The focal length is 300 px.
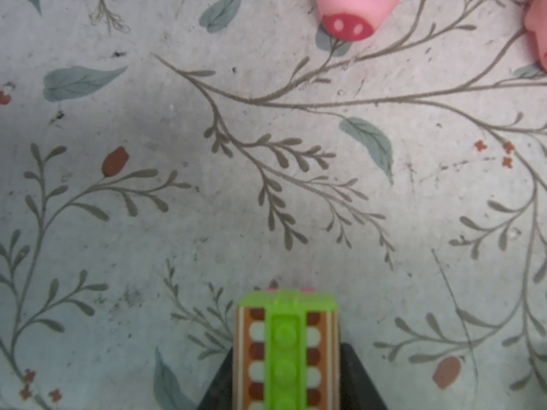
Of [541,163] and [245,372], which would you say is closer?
[245,372]

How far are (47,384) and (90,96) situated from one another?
0.095 metres

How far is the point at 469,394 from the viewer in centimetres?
9.6

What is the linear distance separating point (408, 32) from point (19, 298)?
165 mm

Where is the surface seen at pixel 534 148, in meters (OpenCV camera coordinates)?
(0.092, -0.019, 0.099)

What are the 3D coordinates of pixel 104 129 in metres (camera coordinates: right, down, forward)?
(-0.062, -0.026, 0.112)

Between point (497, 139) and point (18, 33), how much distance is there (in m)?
0.182

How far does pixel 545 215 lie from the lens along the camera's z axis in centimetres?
9.7

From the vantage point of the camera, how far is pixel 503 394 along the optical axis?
96 mm

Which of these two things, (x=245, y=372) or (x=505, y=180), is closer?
(x=245, y=372)

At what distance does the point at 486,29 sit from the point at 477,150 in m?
0.043

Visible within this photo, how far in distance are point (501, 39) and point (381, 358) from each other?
0.114m

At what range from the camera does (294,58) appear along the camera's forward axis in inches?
4.23

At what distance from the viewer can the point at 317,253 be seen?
4.06 inches

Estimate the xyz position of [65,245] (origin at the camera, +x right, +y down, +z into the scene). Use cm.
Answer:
(-7.3, 1.3, 11.1)

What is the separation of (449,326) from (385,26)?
0.101m

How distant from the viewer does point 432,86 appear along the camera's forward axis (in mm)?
103

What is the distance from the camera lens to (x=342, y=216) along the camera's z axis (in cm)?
10.3

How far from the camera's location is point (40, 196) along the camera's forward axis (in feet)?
0.369

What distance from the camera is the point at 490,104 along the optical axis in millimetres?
101
